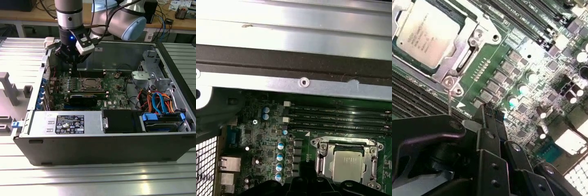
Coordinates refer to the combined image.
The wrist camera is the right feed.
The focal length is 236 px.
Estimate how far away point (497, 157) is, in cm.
10.1
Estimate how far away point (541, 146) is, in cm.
23.8
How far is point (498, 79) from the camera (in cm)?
20.0
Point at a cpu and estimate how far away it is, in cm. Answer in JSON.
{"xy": [424, 30], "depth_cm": 18.3}
